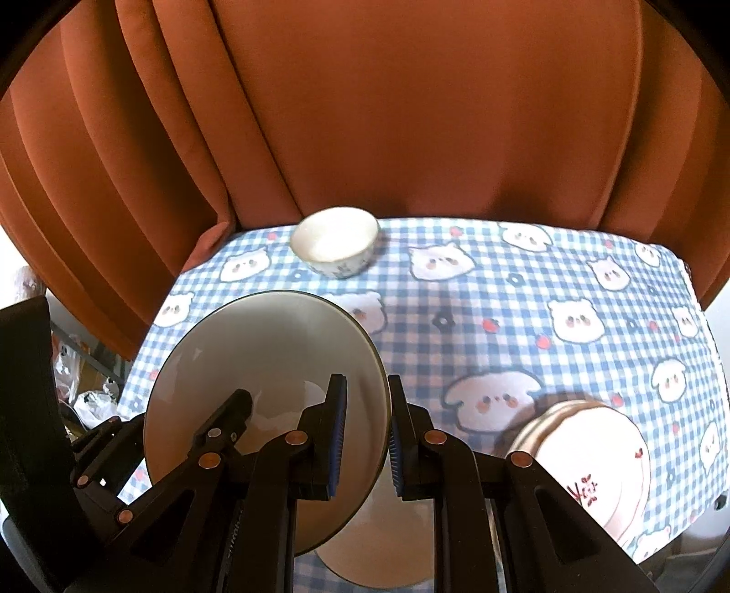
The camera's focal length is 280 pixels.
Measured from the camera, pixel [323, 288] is 16.5 in away.
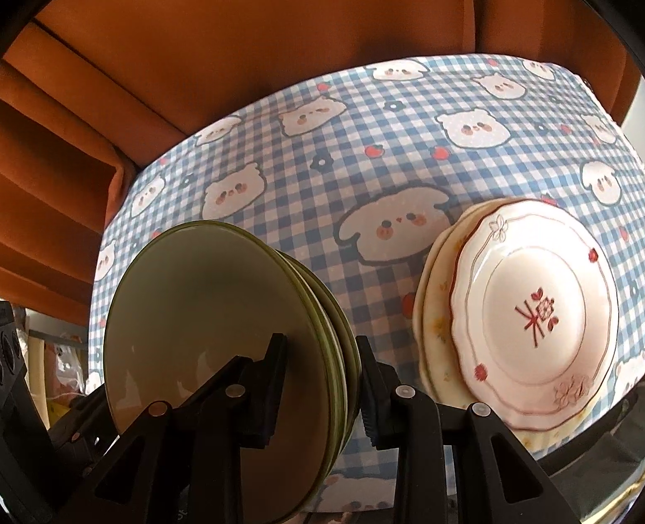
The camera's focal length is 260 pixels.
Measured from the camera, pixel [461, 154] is 9.9 in away.
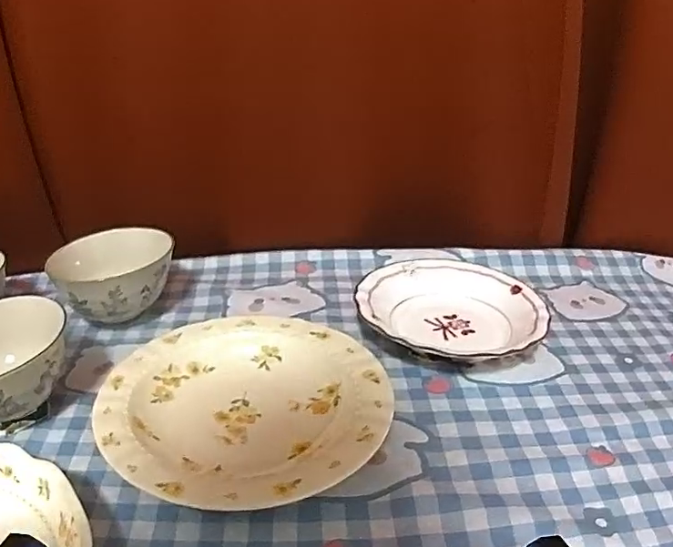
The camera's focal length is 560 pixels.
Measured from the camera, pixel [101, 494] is 12.8 in away.
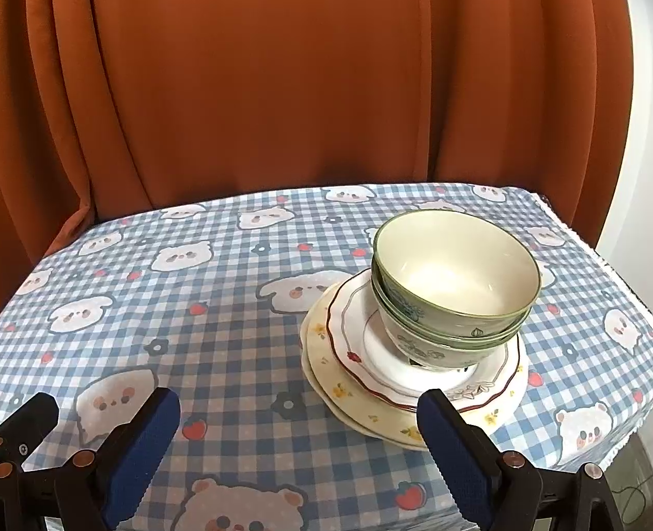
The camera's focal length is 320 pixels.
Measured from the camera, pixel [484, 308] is 9.1 in away.
